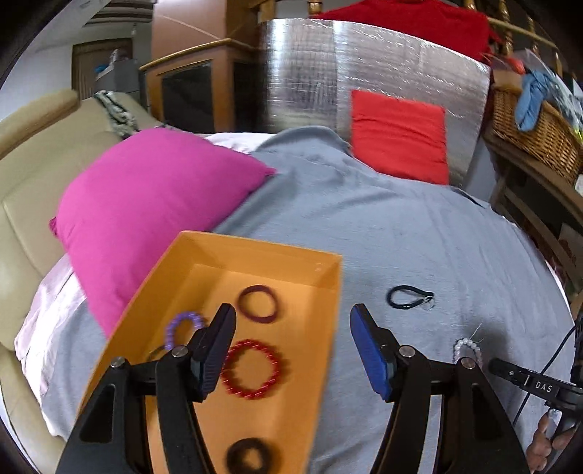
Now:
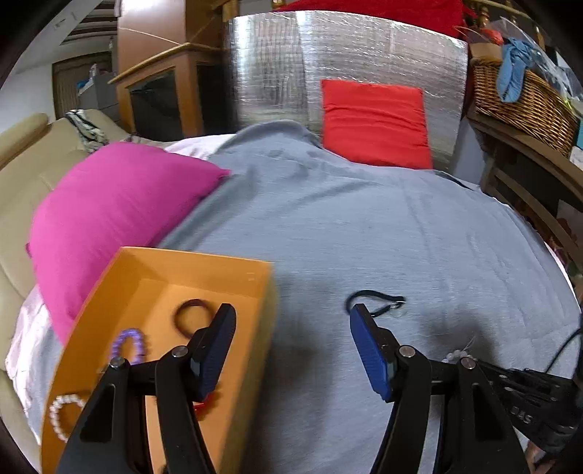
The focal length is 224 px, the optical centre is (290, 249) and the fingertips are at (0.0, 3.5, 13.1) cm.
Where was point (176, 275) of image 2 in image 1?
[237, 261]
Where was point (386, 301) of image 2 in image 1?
[418, 296]
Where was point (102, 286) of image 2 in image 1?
[160, 268]
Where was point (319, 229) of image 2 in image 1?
[358, 232]
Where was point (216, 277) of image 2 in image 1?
[281, 266]
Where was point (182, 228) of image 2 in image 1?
[233, 219]
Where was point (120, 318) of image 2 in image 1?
[173, 302]
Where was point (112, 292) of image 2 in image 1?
[168, 274]
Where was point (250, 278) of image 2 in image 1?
[317, 269]
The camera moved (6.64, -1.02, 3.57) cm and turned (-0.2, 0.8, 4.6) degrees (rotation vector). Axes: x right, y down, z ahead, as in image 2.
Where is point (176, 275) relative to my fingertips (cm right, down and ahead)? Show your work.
In image 1: (237, 261)
Lens distortion: too large to triangulate
Estimated depth ≈ 23.5 cm
Right of the camera ≈ -13.3 cm
Down from the camera ≈ 2.9 cm
From the fingertips = (right, down, depth) - fingertips = (-13.3, 2.9, 23.5) - (0.0, 3.5, 13.1) = (-13.3, -0.6, 10.4) cm
Would the fingertips close on that exact spot? no
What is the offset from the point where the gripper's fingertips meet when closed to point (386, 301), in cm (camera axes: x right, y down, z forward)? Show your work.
In image 1: (418, 296)
Lens distortion: too large to triangulate
Estimated depth ≈ 23.2 cm
Right of the camera ≈ 10.8 cm
Down from the camera ≈ 5.9 cm
From the fingertips = (right, down, depth) - fingertips = (10.8, 5.9, 23.2) - (0.0, 3.5, 13.1) = (10.8, 2.4, 10.1) cm
Would the fingertips close on that exact spot? no
